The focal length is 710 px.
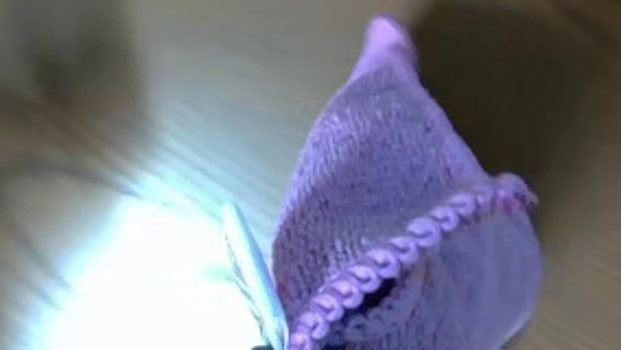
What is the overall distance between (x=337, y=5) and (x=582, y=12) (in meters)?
0.123

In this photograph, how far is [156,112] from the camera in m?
0.394

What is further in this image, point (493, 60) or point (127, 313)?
point (127, 313)

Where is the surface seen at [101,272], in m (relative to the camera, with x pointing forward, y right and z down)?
(0.407, -0.120, 0.056)

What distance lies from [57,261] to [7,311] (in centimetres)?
4.6

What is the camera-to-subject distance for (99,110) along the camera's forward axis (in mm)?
399

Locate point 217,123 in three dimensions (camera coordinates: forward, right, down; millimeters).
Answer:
(388, -51, -28)

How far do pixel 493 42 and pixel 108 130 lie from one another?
0.215m

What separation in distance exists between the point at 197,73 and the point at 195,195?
68 mm

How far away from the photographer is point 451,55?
0.364m

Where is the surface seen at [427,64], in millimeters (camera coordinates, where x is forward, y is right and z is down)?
(367, 60, -57)

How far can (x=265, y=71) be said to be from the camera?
38.1 centimetres

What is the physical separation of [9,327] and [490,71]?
0.312m

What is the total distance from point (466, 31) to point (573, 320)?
0.156 m

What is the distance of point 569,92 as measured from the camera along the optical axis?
0.357m

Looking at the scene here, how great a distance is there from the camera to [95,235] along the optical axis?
406mm

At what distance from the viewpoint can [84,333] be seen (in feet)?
1.352

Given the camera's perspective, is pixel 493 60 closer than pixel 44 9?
Yes

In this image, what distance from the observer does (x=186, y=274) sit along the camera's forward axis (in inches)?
15.69

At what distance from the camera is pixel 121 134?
39.8 centimetres
